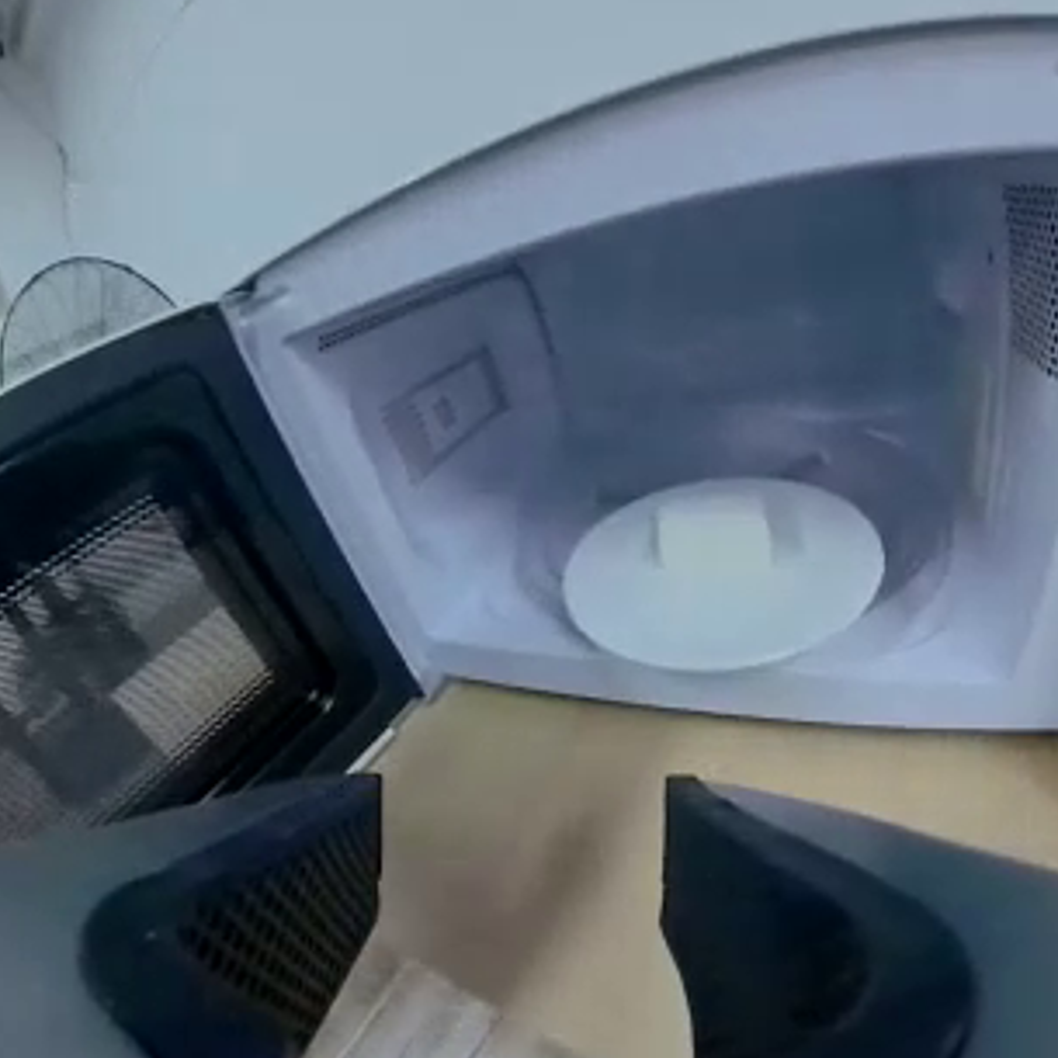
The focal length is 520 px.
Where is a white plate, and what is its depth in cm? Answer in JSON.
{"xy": [726, 577], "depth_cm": 23.6}
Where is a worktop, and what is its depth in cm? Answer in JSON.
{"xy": [896, 799], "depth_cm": 17.6}
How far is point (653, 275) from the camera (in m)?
0.371
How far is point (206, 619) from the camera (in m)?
0.208
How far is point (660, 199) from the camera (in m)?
0.112
